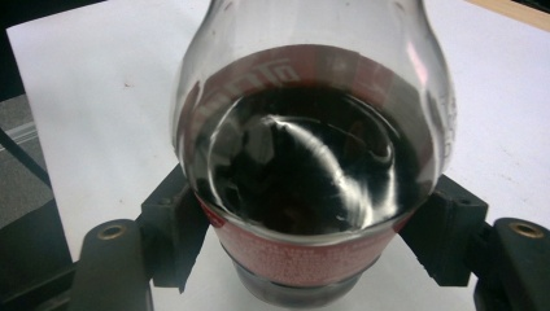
[request] Relative to the camera, is point (296, 157) nearer than point (394, 276)? (yes/no)
[reply] yes
[request] What's the range from the camera to point (322, 172)? Answer in cm. Roughly is fine.
[reply] 7 cm
[request] Point (453, 248) to point (78, 242), how far? Answer in cm. Roughly is fine.
[reply] 21 cm
[request] What's the depth to point (180, 192)? Answer in cm. Roughly is fine.
[reply] 8 cm
[request] how far away is point (532, 49) from the camera in this shot
Answer in cm. Roughly is fine.
[reply] 29 cm
[request] Is it point (78, 242) or point (453, 248) that's closer to the camera?
[reply] point (453, 248)
[request] Q: distance between point (322, 172) and point (532, 49)? Answer in cm. Roughly is fine.
[reply] 36 cm
